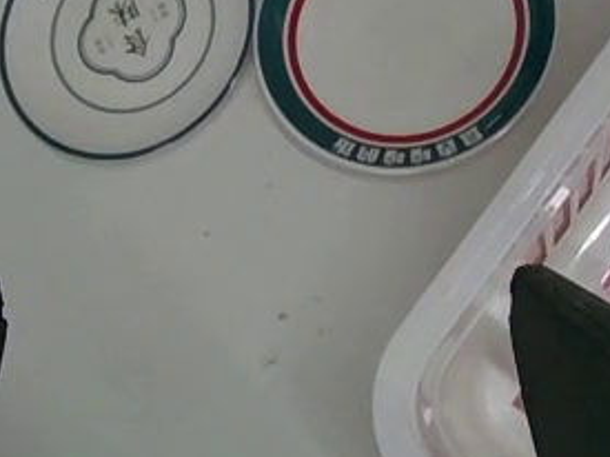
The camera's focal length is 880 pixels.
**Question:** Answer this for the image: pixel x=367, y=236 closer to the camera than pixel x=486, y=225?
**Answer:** No

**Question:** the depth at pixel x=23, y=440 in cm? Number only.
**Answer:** 54.4

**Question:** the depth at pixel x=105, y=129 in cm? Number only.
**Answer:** 56.2

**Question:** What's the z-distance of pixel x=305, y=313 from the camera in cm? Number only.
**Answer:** 51.4

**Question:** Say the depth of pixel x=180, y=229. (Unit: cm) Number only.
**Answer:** 54.0

